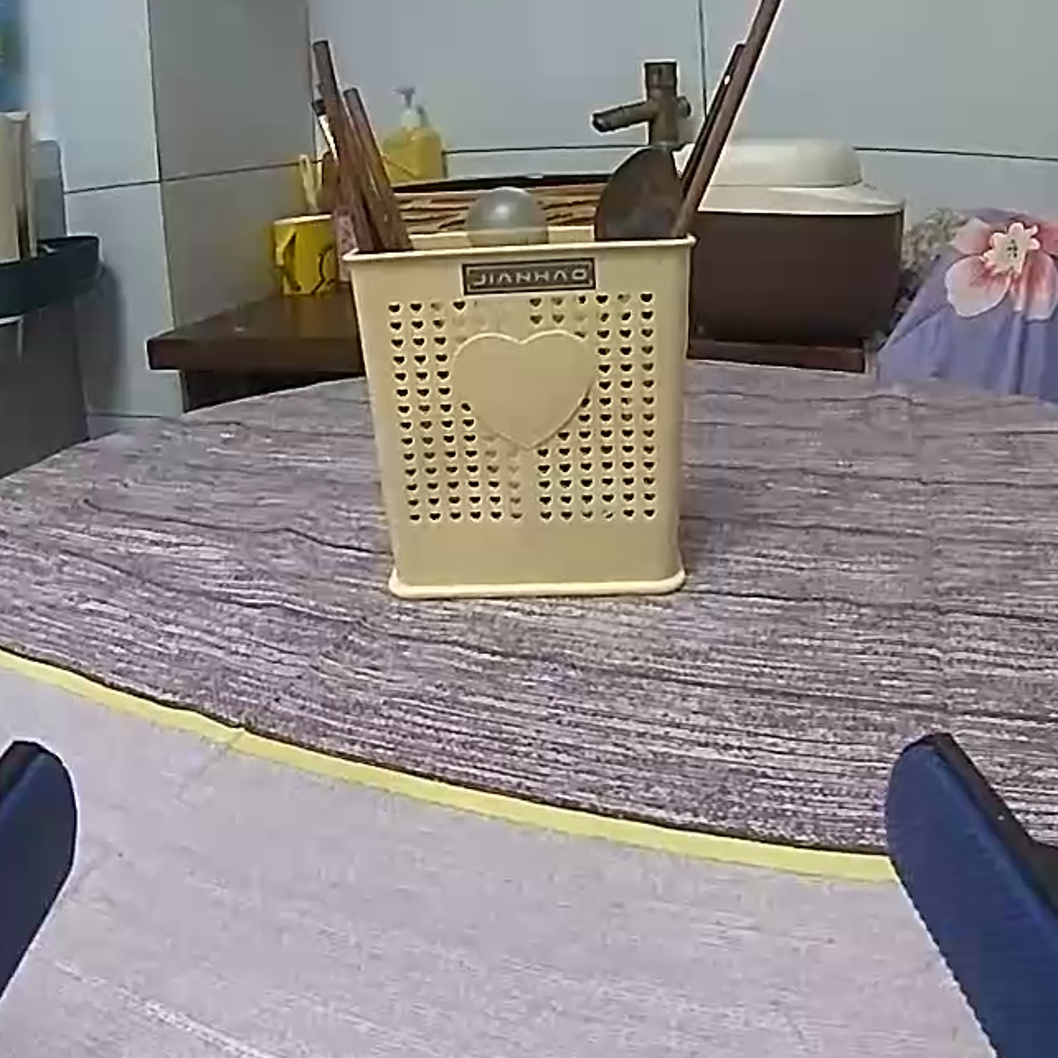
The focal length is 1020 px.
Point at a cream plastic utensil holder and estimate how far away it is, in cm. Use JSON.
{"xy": [527, 372], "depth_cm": 41.5}
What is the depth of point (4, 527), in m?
0.560
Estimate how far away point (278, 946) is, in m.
0.248
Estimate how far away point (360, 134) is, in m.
0.460
